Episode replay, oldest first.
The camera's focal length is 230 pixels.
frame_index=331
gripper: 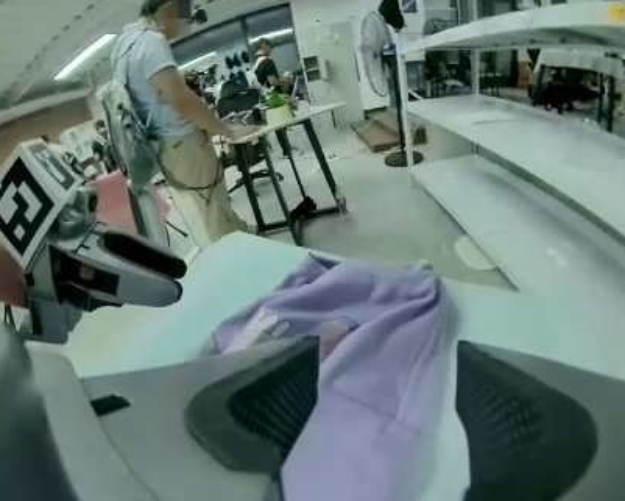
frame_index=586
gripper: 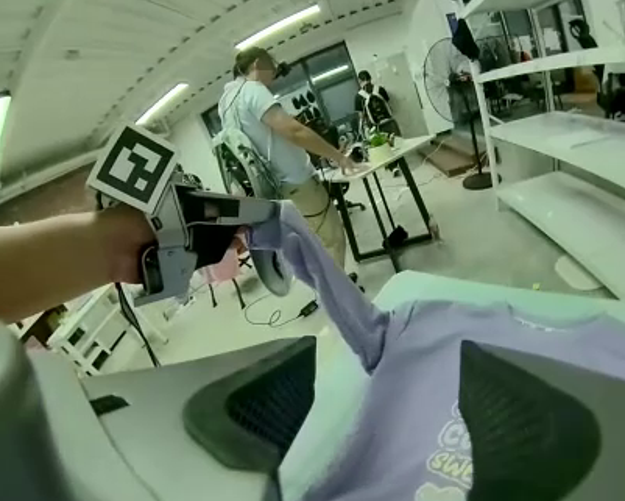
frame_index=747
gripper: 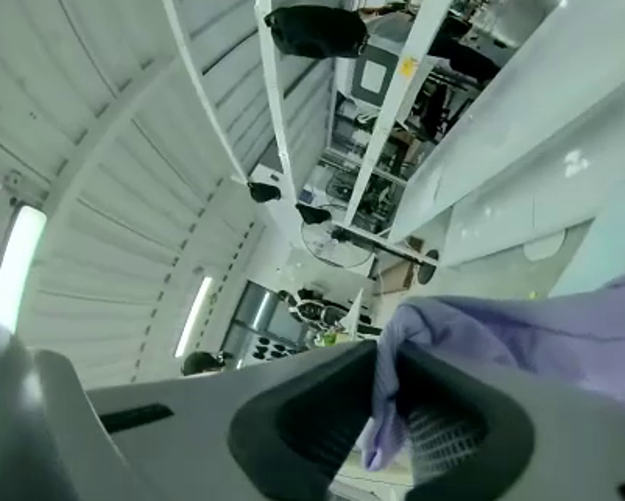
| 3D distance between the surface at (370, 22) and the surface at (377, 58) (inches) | 5.5 |
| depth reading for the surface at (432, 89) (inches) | 68.6 |
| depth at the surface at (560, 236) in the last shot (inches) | 27.6 |
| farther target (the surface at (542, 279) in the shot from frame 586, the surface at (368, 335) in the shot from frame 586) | surface at (542, 279) in the shot from frame 586 |
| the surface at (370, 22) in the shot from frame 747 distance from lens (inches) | 22.7 |
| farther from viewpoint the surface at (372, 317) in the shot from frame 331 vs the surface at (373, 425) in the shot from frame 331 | surface at (372, 317) in the shot from frame 331 |
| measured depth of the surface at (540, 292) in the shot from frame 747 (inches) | 30.5 |
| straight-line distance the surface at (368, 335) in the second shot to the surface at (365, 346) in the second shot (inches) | 0.6 |
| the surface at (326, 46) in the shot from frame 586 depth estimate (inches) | 136.4 |
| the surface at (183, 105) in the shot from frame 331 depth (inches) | 32.3 |
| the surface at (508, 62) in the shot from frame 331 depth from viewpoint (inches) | 114.6 |
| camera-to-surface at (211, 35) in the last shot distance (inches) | 30.9 |
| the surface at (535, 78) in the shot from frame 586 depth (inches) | 85.1 |
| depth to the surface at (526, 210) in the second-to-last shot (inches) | 40.6 |
